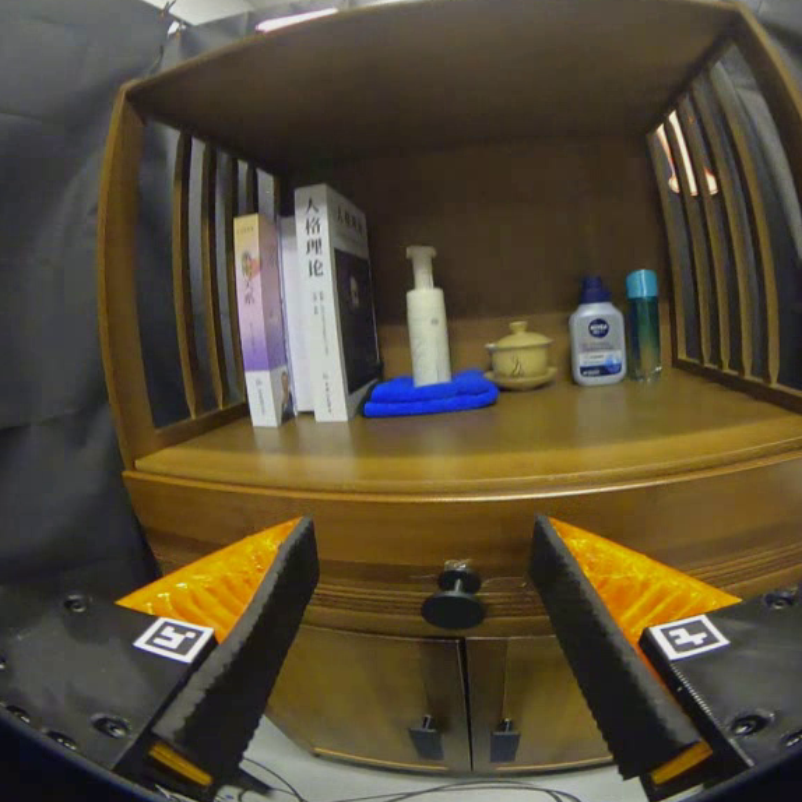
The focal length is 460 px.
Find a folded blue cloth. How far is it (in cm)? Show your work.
Location: (432, 394)
Edges: (368, 400), (497, 387)
Size in the image = sqrt((497 - 368)^2 + (400 - 387)^2) = 130 px
True size ≈ 13.0 cm
Depth = focal length * true size / size in the image = 460 * 13.0 / 130 = 46.0 cm
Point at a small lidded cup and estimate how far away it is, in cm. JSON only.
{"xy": [520, 356], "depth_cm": 50.5}
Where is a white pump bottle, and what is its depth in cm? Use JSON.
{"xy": [426, 319], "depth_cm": 50.5}
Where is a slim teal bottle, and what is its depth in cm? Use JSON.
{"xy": [642, 323], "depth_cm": 49.0}
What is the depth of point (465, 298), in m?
0.60
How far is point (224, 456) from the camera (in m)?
0.33
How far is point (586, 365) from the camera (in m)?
0.50
